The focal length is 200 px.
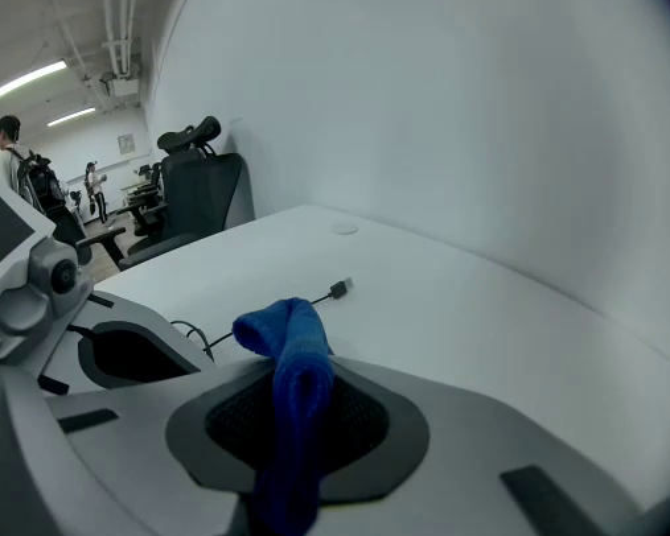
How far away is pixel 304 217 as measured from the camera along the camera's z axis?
461 mm

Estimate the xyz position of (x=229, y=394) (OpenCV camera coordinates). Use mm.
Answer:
(-38, 48, 61)

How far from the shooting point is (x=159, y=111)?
4.439 ft

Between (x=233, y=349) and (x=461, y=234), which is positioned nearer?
(x=233, y=349)

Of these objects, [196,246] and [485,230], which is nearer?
[485,230]

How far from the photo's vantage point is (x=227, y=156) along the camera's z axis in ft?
2.20

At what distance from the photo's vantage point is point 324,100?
374 millimetres

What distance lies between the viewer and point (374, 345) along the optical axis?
7.38 inches

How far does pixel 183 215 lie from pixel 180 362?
0.95 m

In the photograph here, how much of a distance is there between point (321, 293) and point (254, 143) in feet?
2.15

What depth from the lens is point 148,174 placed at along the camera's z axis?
100.20 inches

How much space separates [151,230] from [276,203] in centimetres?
130.3

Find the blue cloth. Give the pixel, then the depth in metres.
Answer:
(296,354), 0.082 metres

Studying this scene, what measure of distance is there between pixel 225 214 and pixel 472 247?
0.81 metres

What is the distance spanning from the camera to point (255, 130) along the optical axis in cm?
56.0

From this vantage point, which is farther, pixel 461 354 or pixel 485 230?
pixel 485 230

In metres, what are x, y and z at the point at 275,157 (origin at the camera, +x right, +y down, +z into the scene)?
(-0.184, -0.357, 0.562)

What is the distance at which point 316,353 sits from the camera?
0.279 feet
